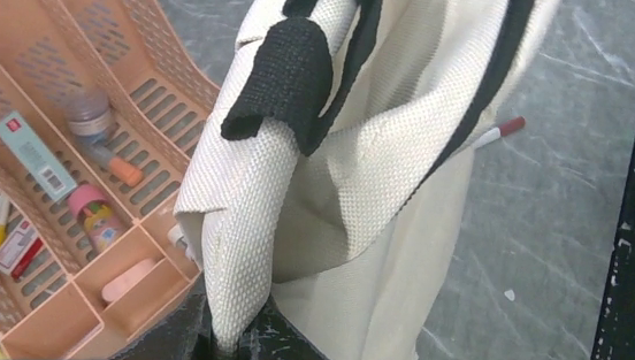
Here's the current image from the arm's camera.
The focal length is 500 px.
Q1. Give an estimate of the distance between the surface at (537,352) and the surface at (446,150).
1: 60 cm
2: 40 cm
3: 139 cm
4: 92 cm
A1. 2

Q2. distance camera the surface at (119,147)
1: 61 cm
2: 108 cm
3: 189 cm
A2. 1

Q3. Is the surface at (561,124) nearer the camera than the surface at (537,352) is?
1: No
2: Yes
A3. 1

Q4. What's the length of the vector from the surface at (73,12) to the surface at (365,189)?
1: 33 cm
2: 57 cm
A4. 2

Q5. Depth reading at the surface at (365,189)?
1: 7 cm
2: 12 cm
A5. 2

